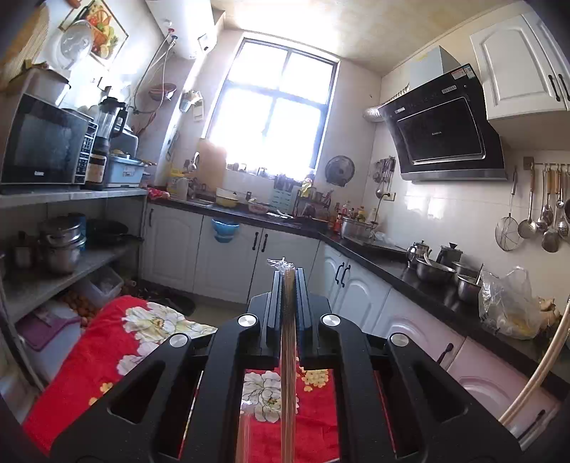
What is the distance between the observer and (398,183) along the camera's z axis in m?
1.60

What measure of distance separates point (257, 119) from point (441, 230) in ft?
6.04

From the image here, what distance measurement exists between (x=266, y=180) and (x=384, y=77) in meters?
1.87

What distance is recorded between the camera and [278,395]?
0.29m

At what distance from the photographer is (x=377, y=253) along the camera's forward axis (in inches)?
43.31

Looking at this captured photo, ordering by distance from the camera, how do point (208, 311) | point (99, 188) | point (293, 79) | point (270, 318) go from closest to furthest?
point (270, 318)
point (99, 188)
point (208, 311)
point (293, 79)

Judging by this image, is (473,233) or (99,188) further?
(473,233)

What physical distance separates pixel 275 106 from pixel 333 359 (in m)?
2.29

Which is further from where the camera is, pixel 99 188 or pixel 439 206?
pixel 439 206

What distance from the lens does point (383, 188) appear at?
5.892ft

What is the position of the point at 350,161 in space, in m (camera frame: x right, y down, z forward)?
(0.639, -0.637, 2.011)

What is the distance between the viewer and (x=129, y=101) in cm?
110.6

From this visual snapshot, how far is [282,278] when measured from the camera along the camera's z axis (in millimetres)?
110

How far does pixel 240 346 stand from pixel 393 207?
1810mm

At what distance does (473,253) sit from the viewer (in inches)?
32.45

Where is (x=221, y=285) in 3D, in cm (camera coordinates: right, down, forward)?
(-44.9, 41.0, 148.0)

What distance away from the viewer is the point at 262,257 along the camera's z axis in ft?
4.87

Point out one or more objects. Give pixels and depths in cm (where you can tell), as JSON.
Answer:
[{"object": "strainer", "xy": [508, 232]}, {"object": "black range hood", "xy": [442, 132], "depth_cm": 93.5}, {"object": "dark countertop", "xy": [419, 285], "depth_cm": 63.0}, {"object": "plastic bag", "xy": [509, 310]}, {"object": "microwave", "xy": [43, 142]}, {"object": "bright window", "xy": [271, 114]}]
